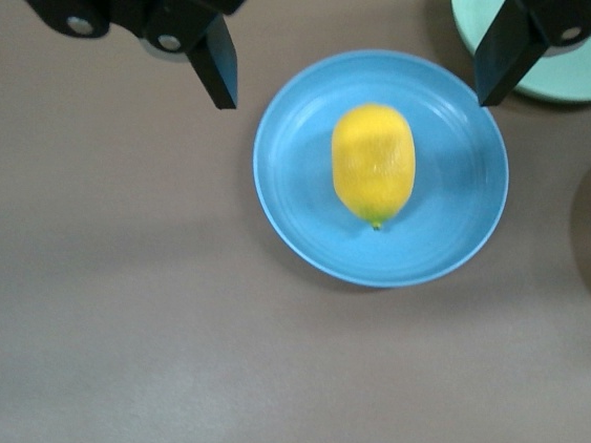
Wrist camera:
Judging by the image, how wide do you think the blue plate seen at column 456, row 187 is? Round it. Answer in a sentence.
To fit around the blue plate seen at column 456, row 187, the fingers should spread 0.20m.
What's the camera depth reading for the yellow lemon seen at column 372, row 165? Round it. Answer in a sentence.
In camera coordinates, the yellow lemon seen at column 372, row 165 has a depth of 0.28m.
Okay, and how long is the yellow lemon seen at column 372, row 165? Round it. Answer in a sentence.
The real-world length of the yellow lemon seen at column 372, row 165 comes to approximately 0.09m.
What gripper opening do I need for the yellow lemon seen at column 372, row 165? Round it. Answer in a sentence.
A grasp on the yellow lemon seen at column 372, row 165 requires a jaw opening of about 0.06m.
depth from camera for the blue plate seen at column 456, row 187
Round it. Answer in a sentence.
The distance from the camera to the blue plate seen at column 456, row 187 is 0.33m.
